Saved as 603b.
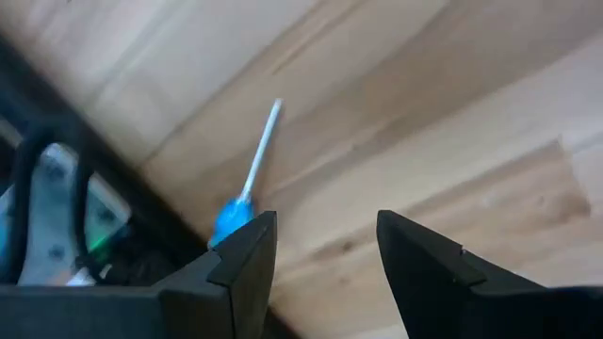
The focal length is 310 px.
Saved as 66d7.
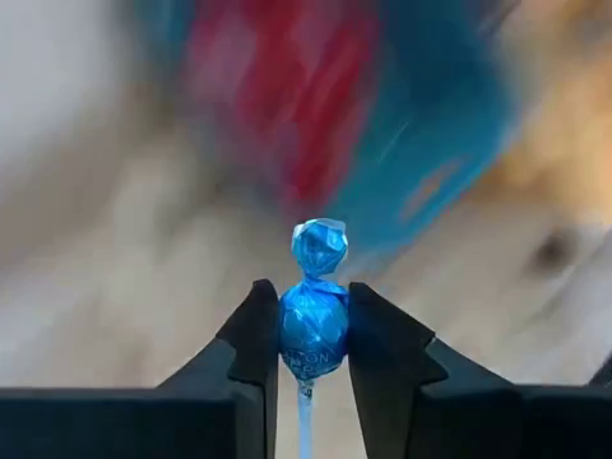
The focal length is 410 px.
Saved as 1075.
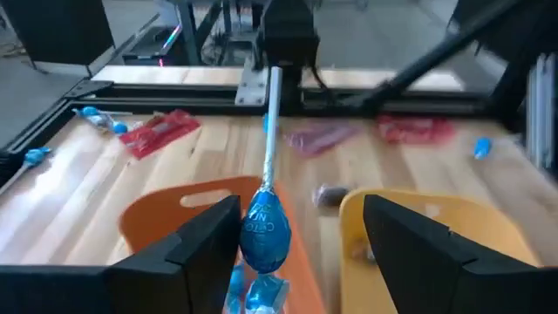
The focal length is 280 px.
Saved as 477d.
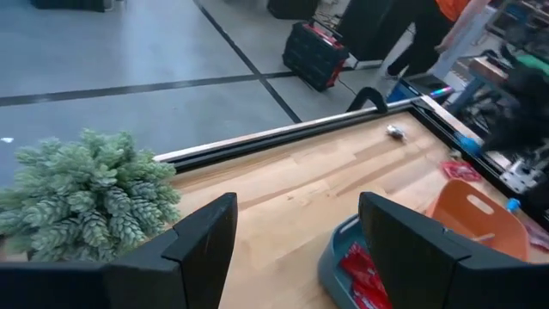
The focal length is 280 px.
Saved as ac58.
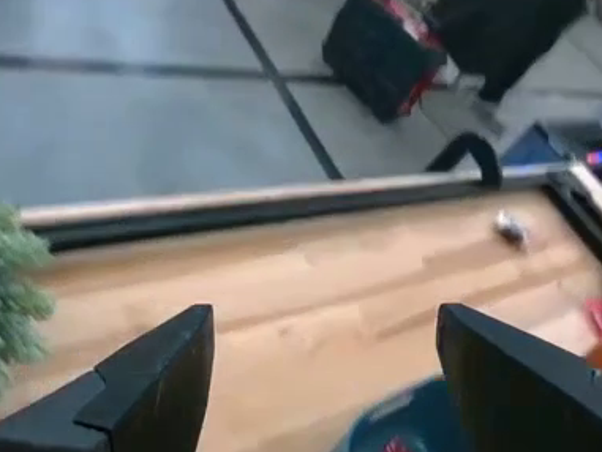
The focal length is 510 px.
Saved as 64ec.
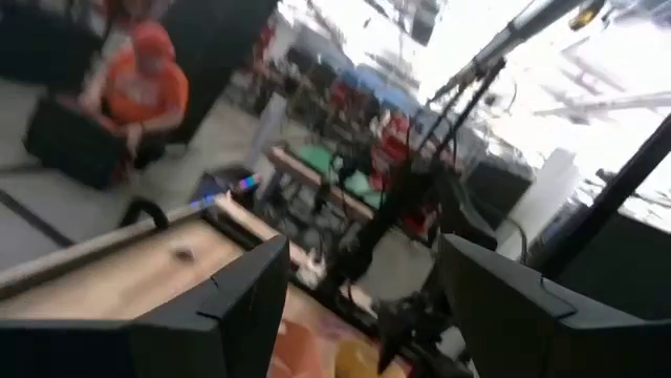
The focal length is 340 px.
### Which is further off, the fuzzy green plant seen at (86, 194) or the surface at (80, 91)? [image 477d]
The surface at (80, 91)

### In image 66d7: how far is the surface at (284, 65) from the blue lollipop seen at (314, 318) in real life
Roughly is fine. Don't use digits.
One hundred seventy-seven millimetres

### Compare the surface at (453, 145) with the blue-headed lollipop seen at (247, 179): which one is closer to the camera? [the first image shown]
The surface at (453, 145)

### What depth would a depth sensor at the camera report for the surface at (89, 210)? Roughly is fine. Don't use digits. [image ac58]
Four hundred ten millimetres

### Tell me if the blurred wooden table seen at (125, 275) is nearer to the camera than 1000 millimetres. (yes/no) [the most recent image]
Yes

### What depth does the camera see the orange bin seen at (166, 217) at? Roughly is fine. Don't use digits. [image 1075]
Two hundred sixty-eight millimetres

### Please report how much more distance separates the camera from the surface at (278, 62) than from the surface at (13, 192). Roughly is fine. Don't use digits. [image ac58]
One thousand fifty-one millimetres

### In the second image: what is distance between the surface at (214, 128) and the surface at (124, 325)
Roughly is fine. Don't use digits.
One hundred seventeen millimetres

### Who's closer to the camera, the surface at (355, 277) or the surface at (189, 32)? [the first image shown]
The surface at (189, 32)

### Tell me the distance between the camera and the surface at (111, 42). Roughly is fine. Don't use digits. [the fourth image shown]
Two thousand ninety-one millimetres

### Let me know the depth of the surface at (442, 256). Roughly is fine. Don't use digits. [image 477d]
Sixty-one millimetres

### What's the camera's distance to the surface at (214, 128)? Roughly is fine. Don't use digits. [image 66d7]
Two hundred twenty-six millimetres

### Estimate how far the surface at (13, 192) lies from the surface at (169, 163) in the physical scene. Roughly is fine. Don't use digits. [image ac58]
Four hundred ninety-six millimetres

